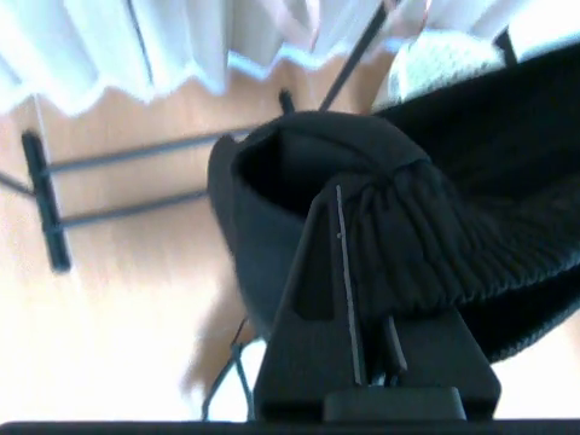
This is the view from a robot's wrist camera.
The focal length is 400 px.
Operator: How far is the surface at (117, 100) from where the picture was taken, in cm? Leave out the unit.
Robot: 124.7
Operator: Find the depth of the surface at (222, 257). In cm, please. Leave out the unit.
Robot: 120.7
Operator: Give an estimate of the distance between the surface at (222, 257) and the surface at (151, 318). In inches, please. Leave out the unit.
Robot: 10.1
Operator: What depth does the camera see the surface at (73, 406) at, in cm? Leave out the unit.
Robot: 107.5
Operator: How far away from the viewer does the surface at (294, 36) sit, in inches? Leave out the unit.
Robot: 50.0
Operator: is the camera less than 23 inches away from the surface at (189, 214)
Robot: No
